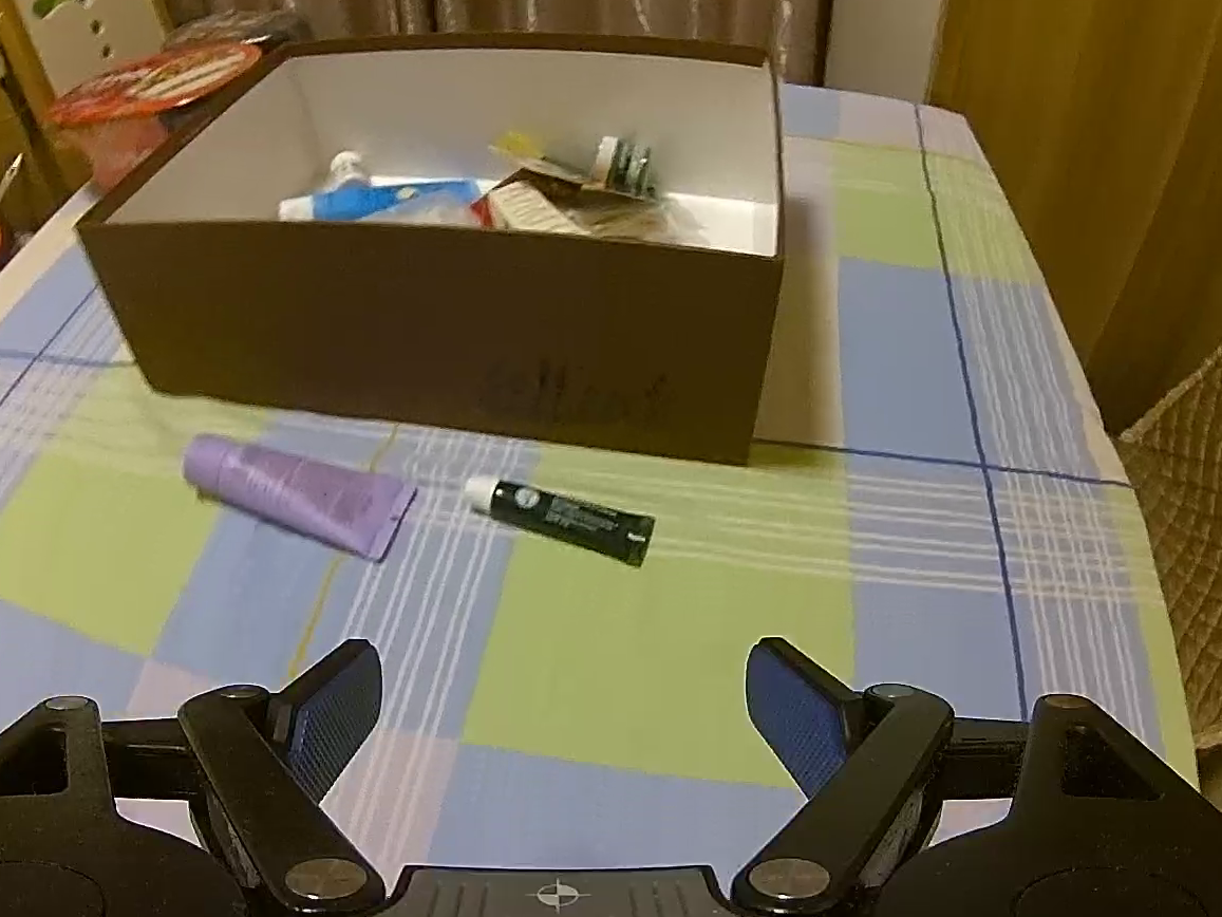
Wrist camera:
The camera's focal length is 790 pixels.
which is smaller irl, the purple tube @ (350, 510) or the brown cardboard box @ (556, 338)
purple tube

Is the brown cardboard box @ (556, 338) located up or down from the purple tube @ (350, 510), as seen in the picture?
up

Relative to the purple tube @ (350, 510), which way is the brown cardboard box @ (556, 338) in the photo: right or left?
right

